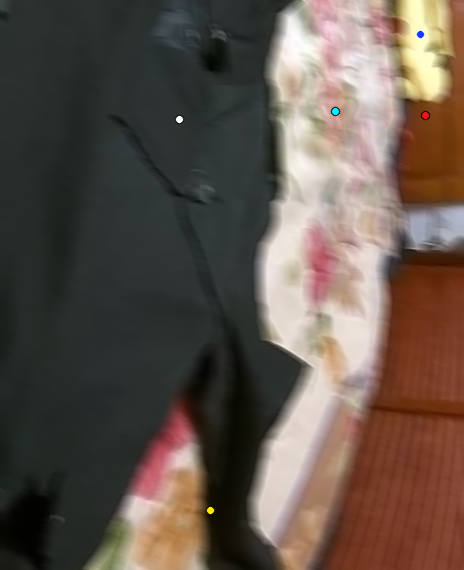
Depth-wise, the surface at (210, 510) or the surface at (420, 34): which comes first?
the surface at (210, 510)

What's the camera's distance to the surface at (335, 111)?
80.8 centimetres

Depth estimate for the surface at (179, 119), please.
34.3 centimetres

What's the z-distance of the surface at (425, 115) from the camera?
161.0 centimetres

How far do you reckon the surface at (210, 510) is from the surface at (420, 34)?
144.8 centimetres

